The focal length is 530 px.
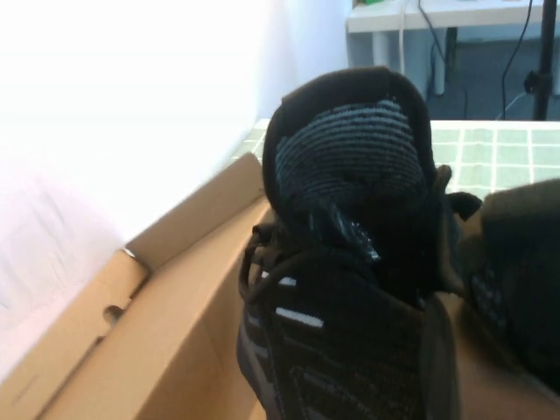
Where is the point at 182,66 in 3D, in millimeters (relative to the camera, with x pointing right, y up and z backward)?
(-105, 168, -592)

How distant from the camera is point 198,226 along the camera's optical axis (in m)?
0.46

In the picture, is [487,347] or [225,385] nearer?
[487,347]

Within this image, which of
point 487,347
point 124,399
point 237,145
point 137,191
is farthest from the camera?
point 237,145

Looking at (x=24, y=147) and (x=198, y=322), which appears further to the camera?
(x=24, y=147)

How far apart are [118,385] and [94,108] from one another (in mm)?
250

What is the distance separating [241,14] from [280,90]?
0.17 metres

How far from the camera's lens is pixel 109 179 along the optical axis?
0.49 m

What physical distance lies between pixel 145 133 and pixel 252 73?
261 mm

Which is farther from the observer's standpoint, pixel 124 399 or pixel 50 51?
pixel 50 51

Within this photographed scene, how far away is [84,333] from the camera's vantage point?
0.44 metres

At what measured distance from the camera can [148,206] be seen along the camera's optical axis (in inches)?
21.77

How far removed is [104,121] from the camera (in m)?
0.48

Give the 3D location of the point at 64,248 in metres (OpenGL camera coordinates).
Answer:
(-0.177, -0.027, -0.444)

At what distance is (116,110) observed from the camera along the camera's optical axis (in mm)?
497

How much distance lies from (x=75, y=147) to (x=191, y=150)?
0.19 metres

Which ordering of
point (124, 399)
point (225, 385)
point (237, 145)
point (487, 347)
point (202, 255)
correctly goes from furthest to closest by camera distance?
point (237, 145) > point (202, 255) > point (225, 385) > point (124, 399) > point (487, 347)

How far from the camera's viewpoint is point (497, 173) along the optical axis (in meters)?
0.57

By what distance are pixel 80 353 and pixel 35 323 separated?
0.04 m

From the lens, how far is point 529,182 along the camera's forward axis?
545 mm

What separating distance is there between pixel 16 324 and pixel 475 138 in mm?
512

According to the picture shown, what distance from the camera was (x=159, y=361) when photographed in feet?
1.03

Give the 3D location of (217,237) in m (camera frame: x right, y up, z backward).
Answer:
(-0.048, -0.017, -0.431)
